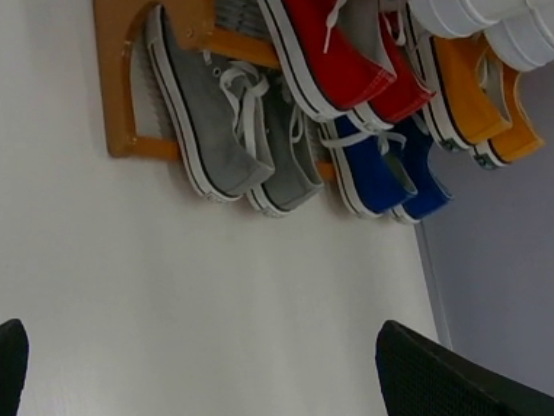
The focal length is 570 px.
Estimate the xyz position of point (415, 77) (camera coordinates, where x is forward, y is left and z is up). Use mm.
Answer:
(509, -115, 109)

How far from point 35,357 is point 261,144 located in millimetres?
285

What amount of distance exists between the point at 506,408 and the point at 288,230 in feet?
1.97

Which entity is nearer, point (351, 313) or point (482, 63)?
point (482, 63)

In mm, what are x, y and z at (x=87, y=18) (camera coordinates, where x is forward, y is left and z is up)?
(578, 192, 192)

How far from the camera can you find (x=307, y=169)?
594 mm

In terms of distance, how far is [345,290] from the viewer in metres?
0.73

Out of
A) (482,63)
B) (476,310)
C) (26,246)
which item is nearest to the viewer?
(26,246)

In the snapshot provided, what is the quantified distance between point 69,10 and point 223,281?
0.31 metres

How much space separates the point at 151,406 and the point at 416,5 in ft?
1.28

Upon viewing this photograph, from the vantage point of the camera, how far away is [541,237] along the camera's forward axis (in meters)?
0.84

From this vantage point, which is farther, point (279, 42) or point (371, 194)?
point (371, 194)

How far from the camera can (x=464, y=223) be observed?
922 millimetres

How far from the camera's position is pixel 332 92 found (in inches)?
19.16

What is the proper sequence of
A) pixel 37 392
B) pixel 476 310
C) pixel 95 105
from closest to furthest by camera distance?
pixel 37 392
pixel 95 105
pixel 476 310

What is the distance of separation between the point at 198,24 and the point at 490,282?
0.64 metres

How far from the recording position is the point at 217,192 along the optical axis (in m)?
0.56

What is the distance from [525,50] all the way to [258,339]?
36.2 cm

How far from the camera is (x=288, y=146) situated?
1.931ft

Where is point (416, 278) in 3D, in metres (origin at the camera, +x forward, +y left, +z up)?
(0.841, -0.199, -0.103)

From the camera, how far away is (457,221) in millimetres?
929

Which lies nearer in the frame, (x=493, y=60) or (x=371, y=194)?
(x=493, y=60)

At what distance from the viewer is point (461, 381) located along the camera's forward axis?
3.92 inches
